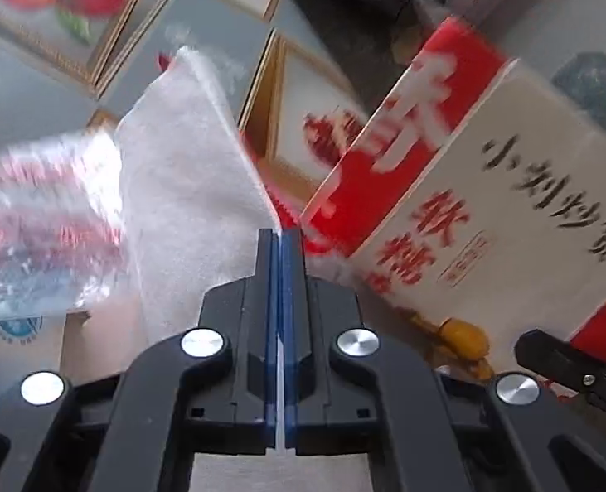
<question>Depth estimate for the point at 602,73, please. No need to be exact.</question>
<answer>49 in</answer>
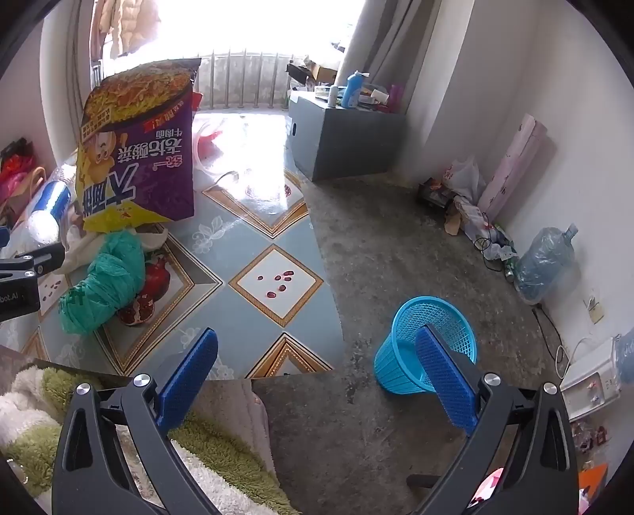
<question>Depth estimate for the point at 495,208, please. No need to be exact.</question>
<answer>46 in</answer>
